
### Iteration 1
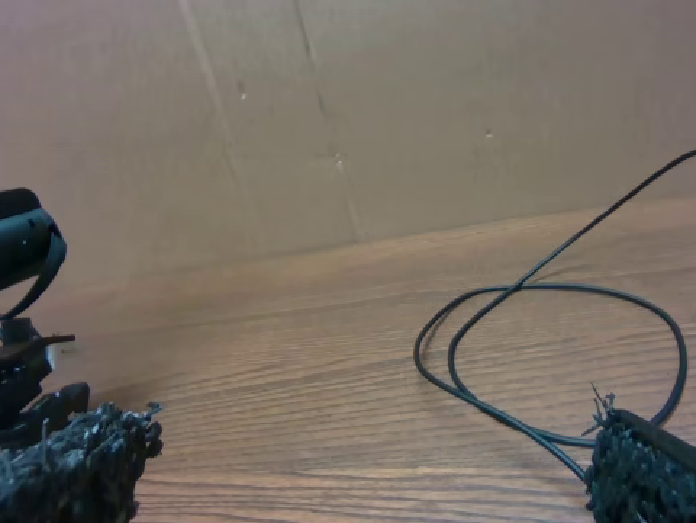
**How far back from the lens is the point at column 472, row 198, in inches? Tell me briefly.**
That's 23 inches.


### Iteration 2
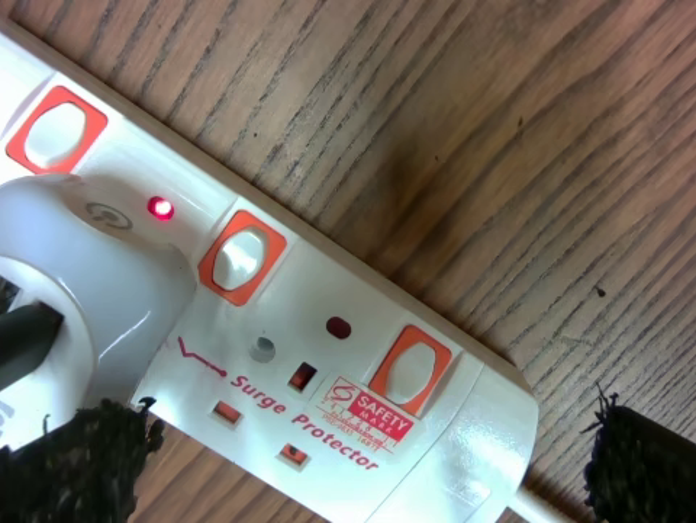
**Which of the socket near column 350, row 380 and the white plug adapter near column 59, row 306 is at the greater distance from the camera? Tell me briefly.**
I'd go with the socket.

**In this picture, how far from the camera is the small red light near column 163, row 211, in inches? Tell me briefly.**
Around 5 inches.

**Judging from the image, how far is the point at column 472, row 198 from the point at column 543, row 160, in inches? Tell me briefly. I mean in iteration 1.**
About 4 inches, straight-line.

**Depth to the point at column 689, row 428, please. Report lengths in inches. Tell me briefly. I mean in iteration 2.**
The depth is 6 inches.

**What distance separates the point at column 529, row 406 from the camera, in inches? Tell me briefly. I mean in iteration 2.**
About 5 inches from the camera.

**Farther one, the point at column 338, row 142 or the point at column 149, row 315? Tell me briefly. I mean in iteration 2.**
The point at column 338, row 142 is farther.

